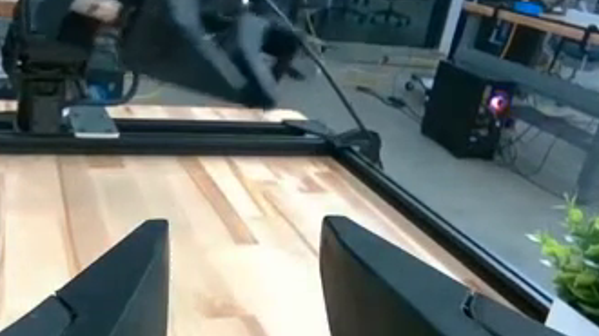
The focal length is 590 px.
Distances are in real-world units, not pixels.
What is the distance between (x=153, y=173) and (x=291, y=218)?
0.159 m

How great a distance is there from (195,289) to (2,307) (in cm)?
14.2

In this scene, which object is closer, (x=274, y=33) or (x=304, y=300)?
(x=274, y=33)

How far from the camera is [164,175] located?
0.632 m

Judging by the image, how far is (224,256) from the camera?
50.9 centimetres

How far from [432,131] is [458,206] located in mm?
975

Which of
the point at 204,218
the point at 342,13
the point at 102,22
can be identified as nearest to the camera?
the point at 102,22

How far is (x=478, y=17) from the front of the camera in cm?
382.6

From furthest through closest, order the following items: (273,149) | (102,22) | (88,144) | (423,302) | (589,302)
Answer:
(273,149) → (88,144) → (589,302) → (102,22) → (423,302)

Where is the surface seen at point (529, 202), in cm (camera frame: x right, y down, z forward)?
(111.2, 16.7, 313.7)

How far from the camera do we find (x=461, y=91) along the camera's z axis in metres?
3.649

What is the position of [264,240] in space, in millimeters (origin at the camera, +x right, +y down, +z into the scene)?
(-34, 66, 547)

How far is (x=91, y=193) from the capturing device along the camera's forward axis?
562mm

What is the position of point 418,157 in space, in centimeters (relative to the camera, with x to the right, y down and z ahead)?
(64.9, -6.4, 347.4)

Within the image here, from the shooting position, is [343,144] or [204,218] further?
[343,144]

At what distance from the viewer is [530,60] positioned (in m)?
3.786

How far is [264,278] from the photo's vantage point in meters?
0.490

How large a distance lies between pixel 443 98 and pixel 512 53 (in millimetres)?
509

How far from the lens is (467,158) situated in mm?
3604

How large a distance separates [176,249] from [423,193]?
2583mm

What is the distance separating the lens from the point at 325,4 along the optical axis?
5116 millimetres

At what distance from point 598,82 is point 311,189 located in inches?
127.13

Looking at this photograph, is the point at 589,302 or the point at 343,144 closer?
the point at 589,302
